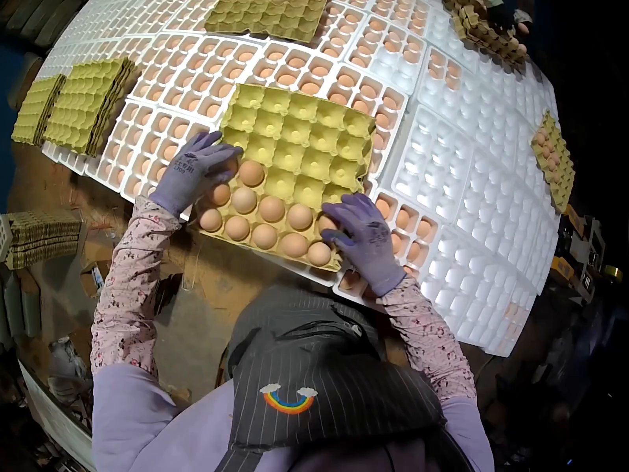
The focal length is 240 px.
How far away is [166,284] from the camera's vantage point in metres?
1.18

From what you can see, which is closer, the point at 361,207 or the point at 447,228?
the point at 361,207

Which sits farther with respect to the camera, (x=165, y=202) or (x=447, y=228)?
(x=447, y=228)

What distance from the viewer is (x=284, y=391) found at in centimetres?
21.5

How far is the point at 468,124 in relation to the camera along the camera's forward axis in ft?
1.65

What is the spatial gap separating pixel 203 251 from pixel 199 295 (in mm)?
279

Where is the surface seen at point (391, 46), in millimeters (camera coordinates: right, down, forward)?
(232, -502, 480)

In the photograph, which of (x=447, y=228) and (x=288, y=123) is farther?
(x=447, y=228)

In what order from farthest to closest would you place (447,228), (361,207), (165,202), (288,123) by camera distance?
(447,228), (288,123), (361,207), (165,202)

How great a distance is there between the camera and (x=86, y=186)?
3.966 ft

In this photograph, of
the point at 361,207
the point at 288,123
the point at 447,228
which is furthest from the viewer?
the point at 447,228

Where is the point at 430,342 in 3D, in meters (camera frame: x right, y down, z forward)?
(0.182, 0.160, 0.314)

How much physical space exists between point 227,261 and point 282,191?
1.01m

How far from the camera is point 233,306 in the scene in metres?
1.33

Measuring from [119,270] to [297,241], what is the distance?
0.924ft

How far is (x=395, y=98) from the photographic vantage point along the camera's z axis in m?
0.51

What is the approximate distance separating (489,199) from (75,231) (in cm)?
242.9

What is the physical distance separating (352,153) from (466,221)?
0.35 m

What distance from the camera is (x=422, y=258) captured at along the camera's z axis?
0.52m

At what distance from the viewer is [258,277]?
1.29m

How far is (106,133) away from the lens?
42.1 centimetres

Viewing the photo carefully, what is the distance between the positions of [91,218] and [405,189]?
204.5cm

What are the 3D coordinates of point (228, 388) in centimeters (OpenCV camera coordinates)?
(-8.9, 17.1, 21.7)
